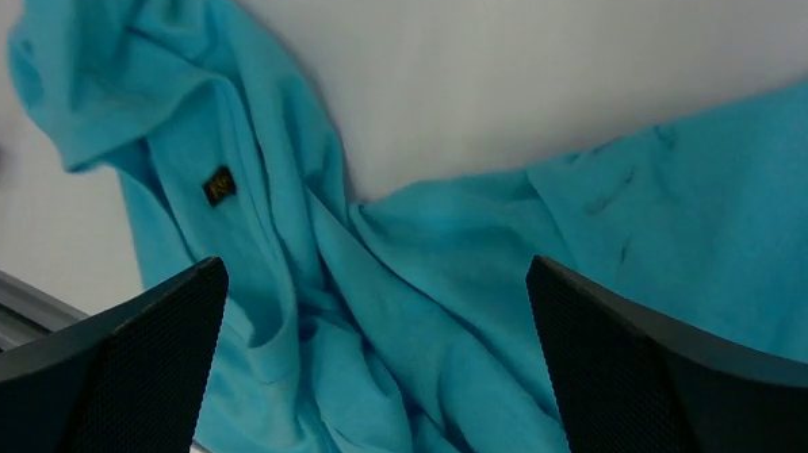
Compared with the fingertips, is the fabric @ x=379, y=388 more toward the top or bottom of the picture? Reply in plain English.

The fabric @ x=379, y=388 is closer to the bottom edge than the fingertips.

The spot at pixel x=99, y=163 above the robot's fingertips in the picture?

Yes.

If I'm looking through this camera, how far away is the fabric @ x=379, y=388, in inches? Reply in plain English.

It's roughly 8.0 inches from the lens.

